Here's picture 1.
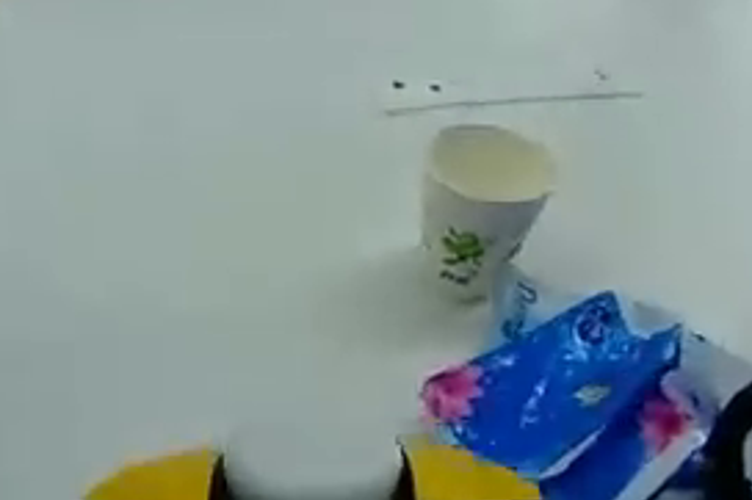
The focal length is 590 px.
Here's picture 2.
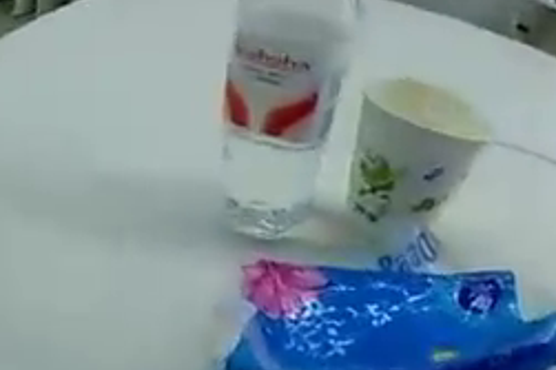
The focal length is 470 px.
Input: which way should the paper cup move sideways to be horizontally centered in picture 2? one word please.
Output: left
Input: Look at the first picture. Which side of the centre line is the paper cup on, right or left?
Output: right
